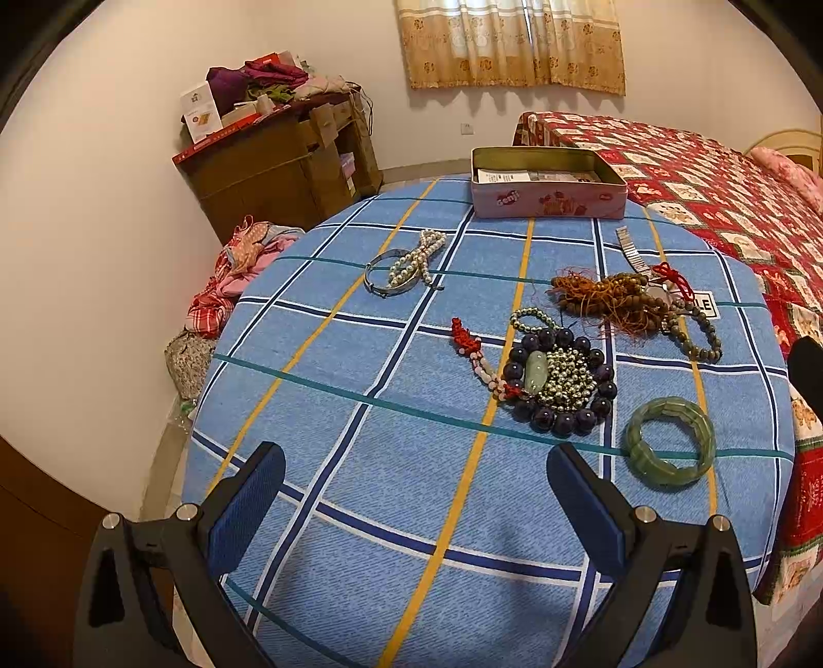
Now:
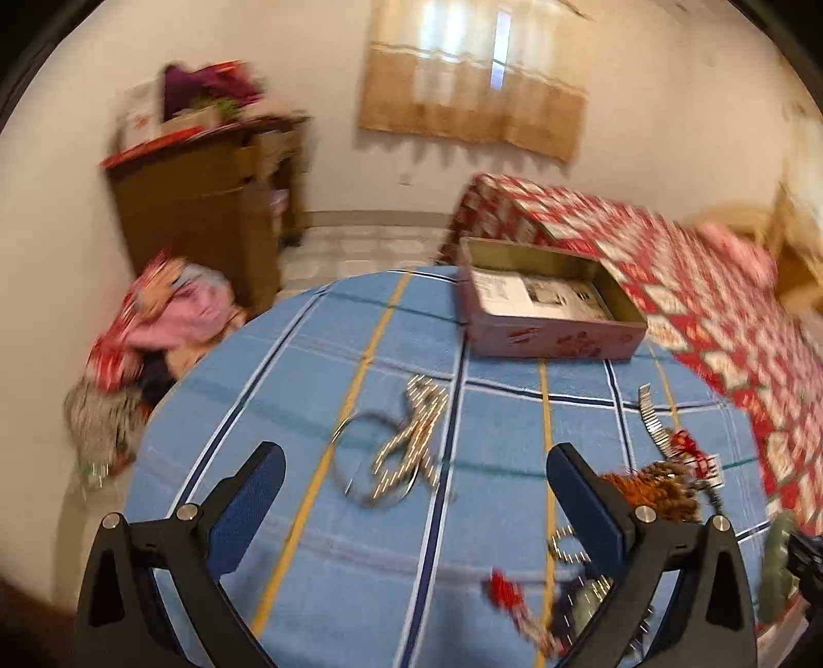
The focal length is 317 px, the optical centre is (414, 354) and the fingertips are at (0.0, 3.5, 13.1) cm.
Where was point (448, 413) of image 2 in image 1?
[449, 248]
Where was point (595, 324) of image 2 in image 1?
[571, 185]
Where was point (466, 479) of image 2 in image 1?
[453, 279]
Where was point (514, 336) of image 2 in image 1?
[501, 199]
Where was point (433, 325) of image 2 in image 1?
[449, 205]
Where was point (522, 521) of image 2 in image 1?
[491, 300]
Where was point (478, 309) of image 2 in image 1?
[472, 185]
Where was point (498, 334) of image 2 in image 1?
[489, 199]
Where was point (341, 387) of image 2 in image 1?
[378, 242]
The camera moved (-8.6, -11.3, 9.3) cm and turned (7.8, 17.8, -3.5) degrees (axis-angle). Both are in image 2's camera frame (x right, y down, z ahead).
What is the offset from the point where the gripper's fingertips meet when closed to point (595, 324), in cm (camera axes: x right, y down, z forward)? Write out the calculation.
Same point in image 1: (571, 185)
Lens distortion: too large to triangulate
Depth ≈ 26.3 cm
Right of the camera ≈ 17.0 cm
Down from the camera ≈ -2.8 cm
From the fingertips = (right, down, depth) - fingertips = (17.0, -2.8, 26.3) - (0.0, 3.5, 13.1) = (17.0, -6.3, 13.2) cm
Between the fingers? no
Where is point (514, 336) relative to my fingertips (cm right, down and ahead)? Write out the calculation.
Same point in image 1: (501, 199)
Lens distortion: too large to triangulate
Depth ≈ 27.1 cm
Right of the camera ≈ 8.8 cm
Down from the camera ≈ -1.6 cm
From the fingertips = (right, down, depth) - fingertips = (8.8, -1.6, 27.1) - (0.0, 3.5, 13.1) = (8.8, -5.1, 14.0) cm
Between the fingers? no
